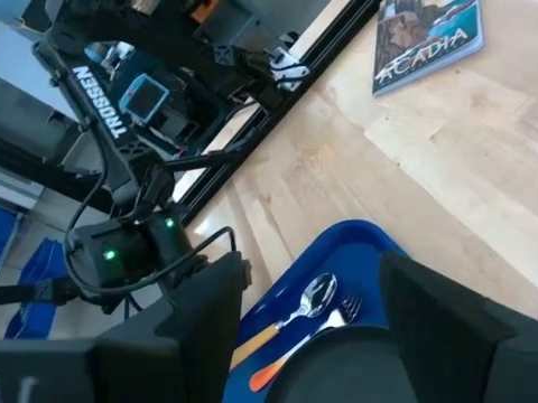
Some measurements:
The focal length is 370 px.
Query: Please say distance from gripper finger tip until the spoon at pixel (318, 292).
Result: approximately 34.6 cm
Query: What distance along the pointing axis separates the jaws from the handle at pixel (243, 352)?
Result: approximately 29.3 cm
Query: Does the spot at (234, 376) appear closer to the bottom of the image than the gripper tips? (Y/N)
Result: Y
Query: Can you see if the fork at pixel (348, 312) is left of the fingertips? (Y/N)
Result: N
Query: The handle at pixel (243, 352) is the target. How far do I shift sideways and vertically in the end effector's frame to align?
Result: left by 5.1 cm, down by 30.3 cm
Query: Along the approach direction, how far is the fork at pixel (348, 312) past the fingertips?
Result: approximately 24.0 cm
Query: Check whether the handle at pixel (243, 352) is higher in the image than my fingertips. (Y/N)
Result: N
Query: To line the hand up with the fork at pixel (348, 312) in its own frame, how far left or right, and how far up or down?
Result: right by 7.2 cm, down by 19.9 cm
